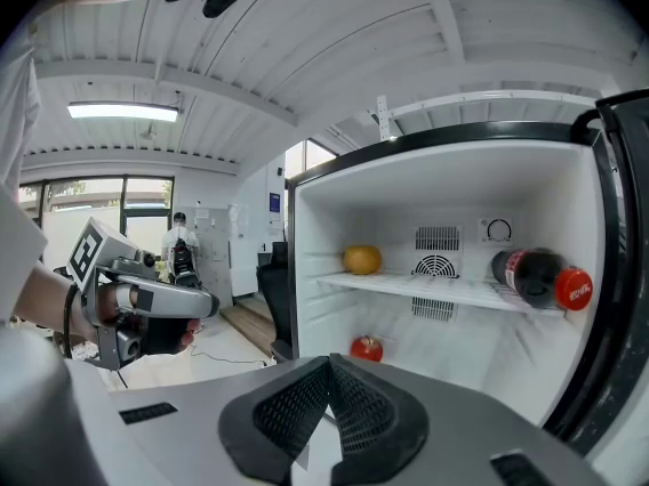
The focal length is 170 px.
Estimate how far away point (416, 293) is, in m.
0.202
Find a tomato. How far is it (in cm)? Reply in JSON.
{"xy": [365, 347], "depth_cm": 39.2}
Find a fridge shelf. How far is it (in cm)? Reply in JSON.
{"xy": [419, 288], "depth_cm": 21.7}
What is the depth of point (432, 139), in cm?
13.3
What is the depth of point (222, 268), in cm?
268.8
